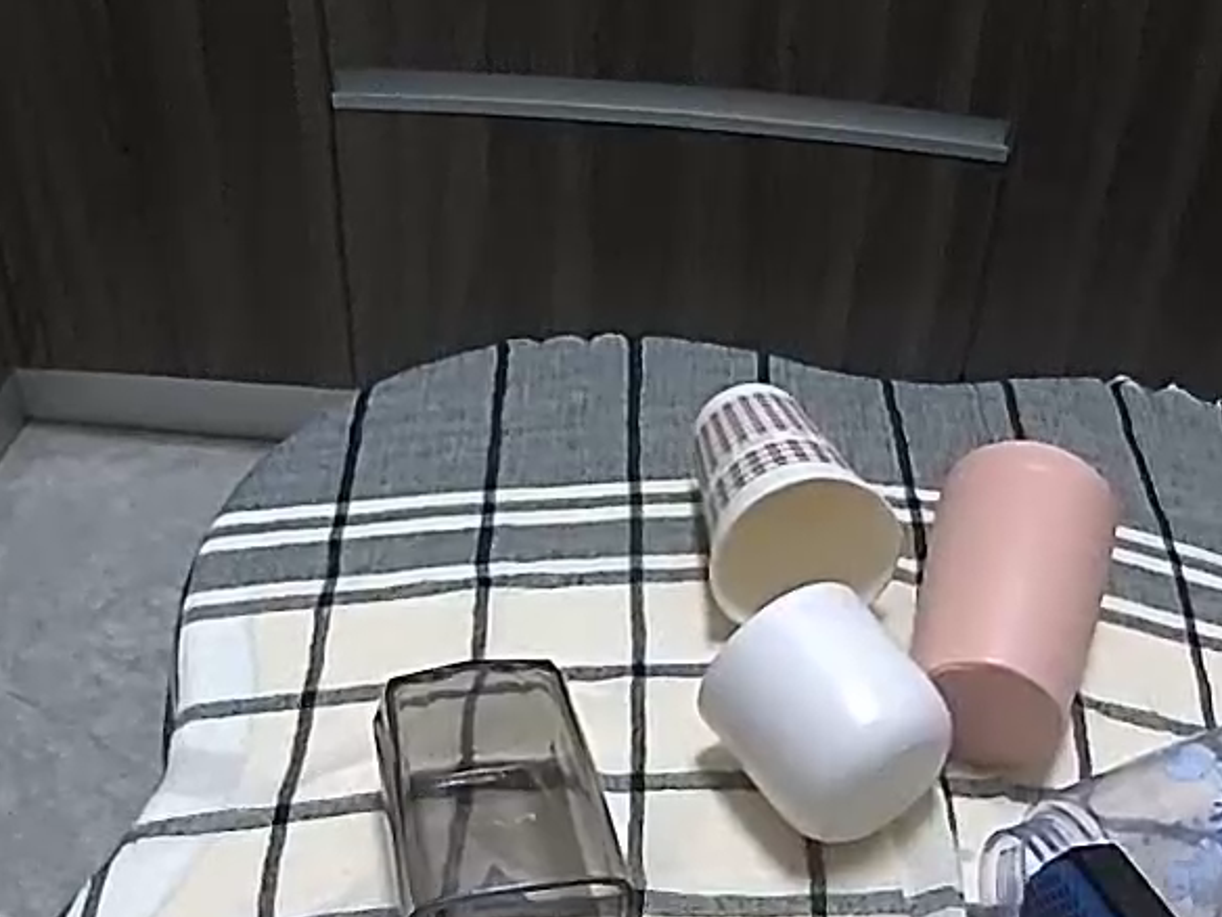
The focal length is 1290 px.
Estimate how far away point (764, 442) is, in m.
0.49
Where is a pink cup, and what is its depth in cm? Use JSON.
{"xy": [1011, 601], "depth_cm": 41.9}
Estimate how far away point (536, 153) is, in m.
1.10
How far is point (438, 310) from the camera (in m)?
1.22
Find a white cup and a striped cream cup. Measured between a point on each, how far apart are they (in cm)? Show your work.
White cup: pixel (823, 710), depth ≈ 38.8 cm
Striped cream cup: pixel (787, 507), depth ≈ 45.9 cm
Difference across the image ≈ 6.2 cm
Depth difference = 45.9 - 38.8 = 7.1 cm
Distance = √(difference across the image² + depth difference²) = √(6.2² + 7.1²) = 9.4 cm
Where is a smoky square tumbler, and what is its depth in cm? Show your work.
Pixel: (499, 832)
Opposite edges: (390, 843), (609, 810)
Size in the image = √((609 - 390)² + (843 - 810)²) = 221 px
Real size ≈ 7.3 cm
Depth = focal length · real size / size in the image = 1290 · 7.3 / 221 = 42.6 cm
